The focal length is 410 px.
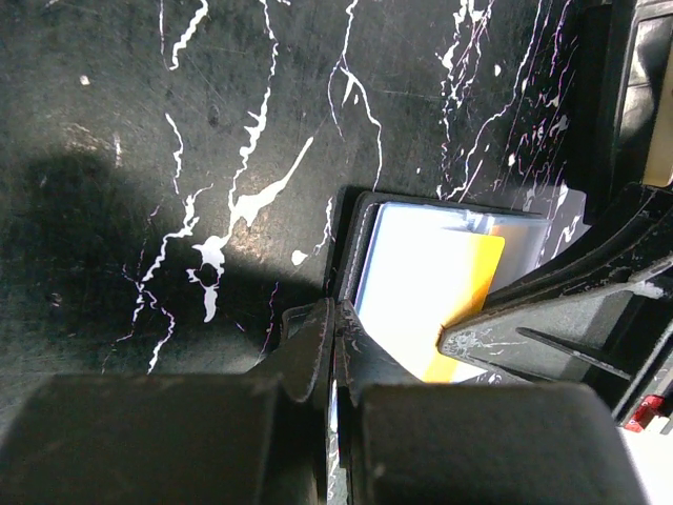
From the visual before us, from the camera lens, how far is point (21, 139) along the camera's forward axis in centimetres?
8.3

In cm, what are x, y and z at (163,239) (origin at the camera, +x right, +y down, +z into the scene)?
(-4.6, -0.4, 10.7)

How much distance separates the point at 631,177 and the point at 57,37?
247 mm

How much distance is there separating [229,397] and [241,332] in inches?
4.05

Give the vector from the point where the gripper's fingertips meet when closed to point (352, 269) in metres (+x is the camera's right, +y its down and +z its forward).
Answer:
(0.007, -0.014, 0.001)

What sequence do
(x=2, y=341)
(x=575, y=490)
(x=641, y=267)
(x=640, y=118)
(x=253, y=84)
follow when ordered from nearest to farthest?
(x=575, y=490) → (x=2, y=341) → (x=253, y=84) → (x=641, y=267) → (x=640, y=118)

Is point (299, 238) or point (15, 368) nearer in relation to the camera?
point (15, 368)

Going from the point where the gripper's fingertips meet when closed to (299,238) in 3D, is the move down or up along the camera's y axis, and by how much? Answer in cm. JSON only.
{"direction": "up", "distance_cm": 2.5}

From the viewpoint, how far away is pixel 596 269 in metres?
0.177

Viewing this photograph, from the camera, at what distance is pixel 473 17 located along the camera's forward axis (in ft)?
0.529

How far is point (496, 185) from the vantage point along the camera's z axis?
0.210 meters

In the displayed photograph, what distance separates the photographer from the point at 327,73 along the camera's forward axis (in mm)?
125

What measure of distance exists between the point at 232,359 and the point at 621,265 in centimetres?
16.0

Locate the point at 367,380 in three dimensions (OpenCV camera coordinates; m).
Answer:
(0.006, 0.024, 0.079)

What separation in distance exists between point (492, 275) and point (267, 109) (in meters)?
0.145

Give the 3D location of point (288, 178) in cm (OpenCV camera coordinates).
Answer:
(-1.5, -2.4, 12.7)

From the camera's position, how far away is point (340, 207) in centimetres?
14.5

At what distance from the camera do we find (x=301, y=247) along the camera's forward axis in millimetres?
138

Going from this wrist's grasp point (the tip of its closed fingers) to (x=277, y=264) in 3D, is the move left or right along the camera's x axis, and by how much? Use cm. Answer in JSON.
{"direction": "left", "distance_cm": 1.8}

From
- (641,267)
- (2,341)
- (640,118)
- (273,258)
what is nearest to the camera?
(2,341)

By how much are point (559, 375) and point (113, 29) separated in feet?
0.681

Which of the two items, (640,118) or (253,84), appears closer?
(253,84)

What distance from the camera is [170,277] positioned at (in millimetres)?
112

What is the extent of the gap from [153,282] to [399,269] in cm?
9.2

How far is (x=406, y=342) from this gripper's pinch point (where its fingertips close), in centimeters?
5.0

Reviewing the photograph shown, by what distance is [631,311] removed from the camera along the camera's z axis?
6.76 inches
